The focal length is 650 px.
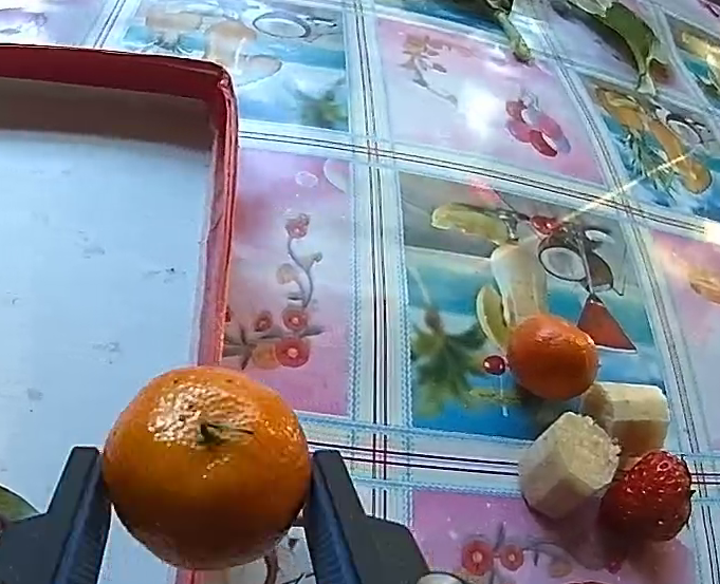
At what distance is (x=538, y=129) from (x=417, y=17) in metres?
0.117

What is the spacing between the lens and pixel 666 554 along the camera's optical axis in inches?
8.34

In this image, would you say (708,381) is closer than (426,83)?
Yes

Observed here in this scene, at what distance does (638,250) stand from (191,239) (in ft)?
0.712

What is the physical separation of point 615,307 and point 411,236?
0.100 m

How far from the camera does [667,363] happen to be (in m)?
0.268

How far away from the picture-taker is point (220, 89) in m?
0.255

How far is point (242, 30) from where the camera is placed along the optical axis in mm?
340

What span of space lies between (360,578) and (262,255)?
6.92 inches

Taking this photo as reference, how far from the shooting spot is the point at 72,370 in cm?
19.0

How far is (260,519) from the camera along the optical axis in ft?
0.311

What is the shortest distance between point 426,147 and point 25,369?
0.208 metres

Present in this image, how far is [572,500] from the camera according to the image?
0.199 meters

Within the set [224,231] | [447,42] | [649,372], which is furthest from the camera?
[447,42]

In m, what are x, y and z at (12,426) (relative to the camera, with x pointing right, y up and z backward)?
(-0.103, -0.041, -0.173)

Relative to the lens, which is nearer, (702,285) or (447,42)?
(702,285)

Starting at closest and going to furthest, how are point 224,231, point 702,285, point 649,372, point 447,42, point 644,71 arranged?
point 224,231 → point 649,372 → point 702,285 → point 447,42 → point 644,71

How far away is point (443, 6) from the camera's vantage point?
42.3 cm

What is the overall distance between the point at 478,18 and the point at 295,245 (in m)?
0.268

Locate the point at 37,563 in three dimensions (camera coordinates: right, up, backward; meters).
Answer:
(-0.041, -0.037, -0.073)

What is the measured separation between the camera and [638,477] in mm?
205

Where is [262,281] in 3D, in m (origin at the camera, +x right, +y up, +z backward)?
(-0.036, 0.004, -0.237)
